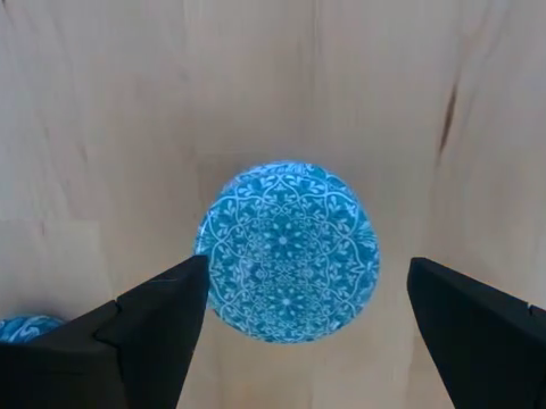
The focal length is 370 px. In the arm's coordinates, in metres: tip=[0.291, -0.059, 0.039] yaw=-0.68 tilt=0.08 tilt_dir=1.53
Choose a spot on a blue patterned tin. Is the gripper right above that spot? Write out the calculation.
Blue patterned tin: at (287, 251)
Spot straight below the gripper: (306, 270)
Error right in the image ~ -0.006 m
Error up in the image ~ 0.006 m
Image right, in the arm's axes = (cos(yaw), sin(yaw)) = (cos(-0.68), sin(-0.68)) = (0.778, -0.629)
Image up, in the arm's axes = (-sin(yaw), cos(yaw)) = (0.629, 0.778)
Move = error right * image right + error up * image up = -0.006 * (0.778, -0.629) + 0.006 * (0.629, 0.778) = (-0.001, 0.008) m
Goal = tip + move = (0.291, -0.059) + (-0.001, 0.008) = (0.290, -0.051) m
Distance to move = sqrt((-0.001)**2 + 0.008**2) = 0.008 m
Lined up (within 0.02 m)? 0.008 < 0.02, so yes
